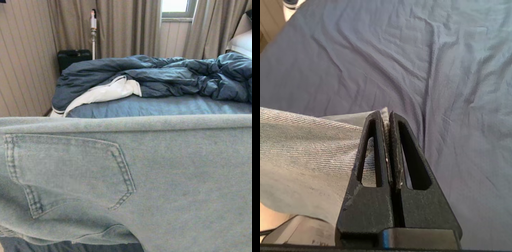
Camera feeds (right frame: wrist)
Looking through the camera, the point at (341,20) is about eighty-two centimetres away.
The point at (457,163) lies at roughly fifty-one centimetres from the camera.
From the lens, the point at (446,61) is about sixty-seven centimetres away.
